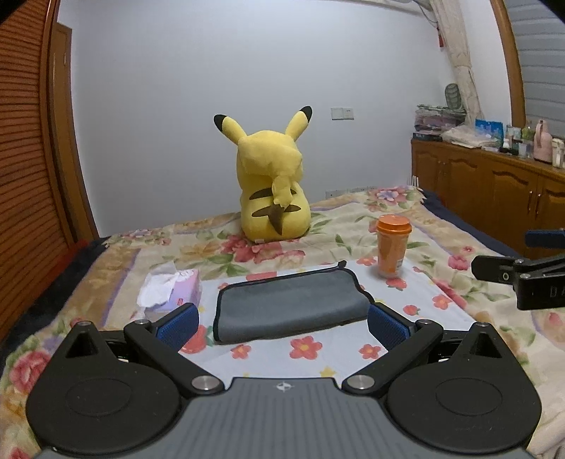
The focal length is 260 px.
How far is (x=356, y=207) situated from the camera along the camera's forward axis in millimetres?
1048

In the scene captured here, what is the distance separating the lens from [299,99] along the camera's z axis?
1594 millimetres

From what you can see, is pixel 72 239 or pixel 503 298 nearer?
pixel 503 298

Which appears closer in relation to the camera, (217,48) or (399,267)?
(399,267)

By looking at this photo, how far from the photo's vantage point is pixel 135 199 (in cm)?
165.9

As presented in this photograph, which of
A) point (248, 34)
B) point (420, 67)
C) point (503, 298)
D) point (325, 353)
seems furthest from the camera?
point (420, 67)

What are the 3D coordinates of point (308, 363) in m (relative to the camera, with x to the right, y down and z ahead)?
(0.035, 0.184, 0.382)

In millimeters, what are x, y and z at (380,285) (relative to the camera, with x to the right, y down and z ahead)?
(210, 88, 555)

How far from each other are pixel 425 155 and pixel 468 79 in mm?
719

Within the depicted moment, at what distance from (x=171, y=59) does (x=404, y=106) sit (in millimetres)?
1741

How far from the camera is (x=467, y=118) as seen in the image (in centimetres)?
140.0

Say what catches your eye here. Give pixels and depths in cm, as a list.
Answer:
- tissue box (169,289): 48.8 cm
- orange lidded cup (392,247): 53.8 cm
- wooden cabinet (494,186): 109.1 cm
- white flowered cloth (307,359): 38.9 cm
- grey towel (290,303): 51.1 cm
- yellow plush toy (272,186): 77.3 cm

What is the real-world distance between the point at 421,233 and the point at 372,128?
4.166 feet

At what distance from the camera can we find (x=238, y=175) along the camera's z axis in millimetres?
849

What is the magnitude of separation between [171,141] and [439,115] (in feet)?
6.108

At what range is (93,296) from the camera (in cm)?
56.4

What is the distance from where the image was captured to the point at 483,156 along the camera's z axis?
1.120 m

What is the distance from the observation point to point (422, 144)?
1.690 m
